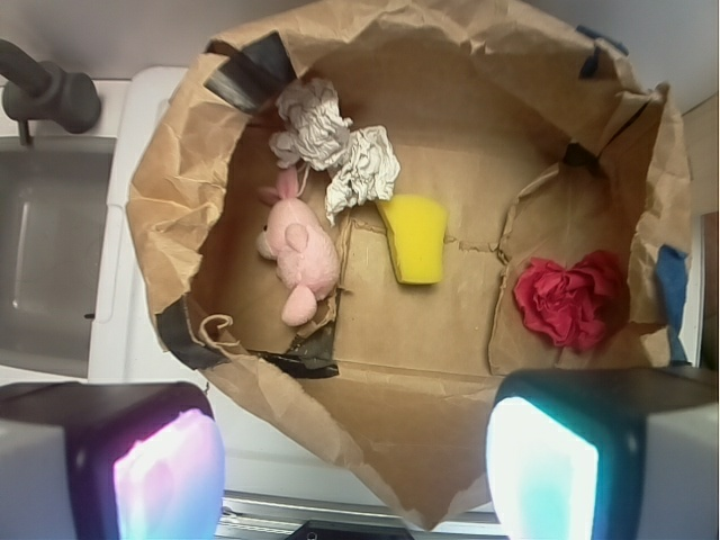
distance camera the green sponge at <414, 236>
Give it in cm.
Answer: 21.7 cm
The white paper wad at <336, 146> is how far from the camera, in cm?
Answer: 19.8 cm
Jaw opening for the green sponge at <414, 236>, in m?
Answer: 0.033 m
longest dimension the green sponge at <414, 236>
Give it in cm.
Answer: 5.2 cm
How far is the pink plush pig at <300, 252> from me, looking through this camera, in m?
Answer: 0.200 m
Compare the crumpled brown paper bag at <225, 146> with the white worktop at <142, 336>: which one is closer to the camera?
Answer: the crumpled brown paper bag
